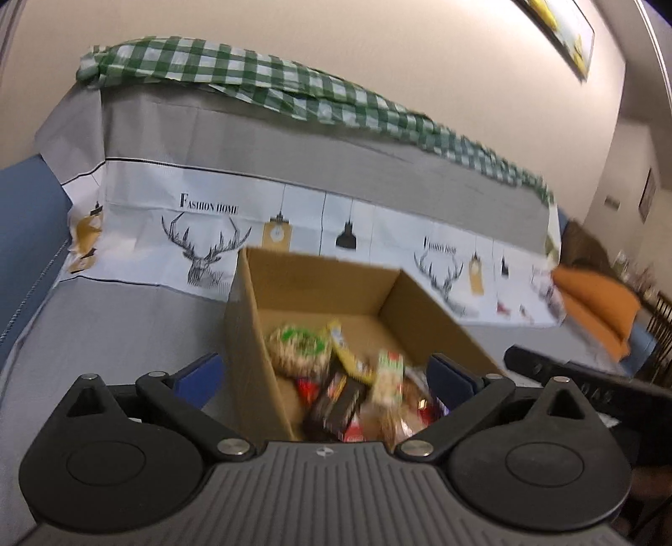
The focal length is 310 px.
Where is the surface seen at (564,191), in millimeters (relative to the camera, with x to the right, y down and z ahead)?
(1309, -493, 1301)

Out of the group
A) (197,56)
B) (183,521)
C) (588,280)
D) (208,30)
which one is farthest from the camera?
(588,280)

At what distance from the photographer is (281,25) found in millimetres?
610

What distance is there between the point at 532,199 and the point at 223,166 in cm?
113.4

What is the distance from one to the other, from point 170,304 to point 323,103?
20.67 inches

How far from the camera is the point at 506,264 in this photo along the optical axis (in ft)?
3.235

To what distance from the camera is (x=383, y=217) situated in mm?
772

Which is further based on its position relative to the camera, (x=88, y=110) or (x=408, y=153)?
(x=408, y=153)

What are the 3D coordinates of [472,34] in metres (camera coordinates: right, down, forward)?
(0.516, -0.874, 0.759)

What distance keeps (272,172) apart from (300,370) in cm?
44.2

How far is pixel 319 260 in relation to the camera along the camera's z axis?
47.0 centimetres

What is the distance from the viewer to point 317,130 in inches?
25.31

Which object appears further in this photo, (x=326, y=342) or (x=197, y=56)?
(x=197, y=56)

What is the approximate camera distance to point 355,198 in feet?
2.400

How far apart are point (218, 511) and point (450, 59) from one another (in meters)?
1.159

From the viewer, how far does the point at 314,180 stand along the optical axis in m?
0.680

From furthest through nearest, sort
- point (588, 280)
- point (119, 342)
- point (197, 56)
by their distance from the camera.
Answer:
point (588, 280)
point (197, 56)
point (119, 342)

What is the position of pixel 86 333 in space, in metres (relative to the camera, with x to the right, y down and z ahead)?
(-0.326, 0.071, 0.329)

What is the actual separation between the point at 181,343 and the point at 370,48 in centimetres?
88.0

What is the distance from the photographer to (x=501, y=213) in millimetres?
961

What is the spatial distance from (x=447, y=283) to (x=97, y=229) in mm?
878

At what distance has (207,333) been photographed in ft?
1.414

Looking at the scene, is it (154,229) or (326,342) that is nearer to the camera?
(326,342)
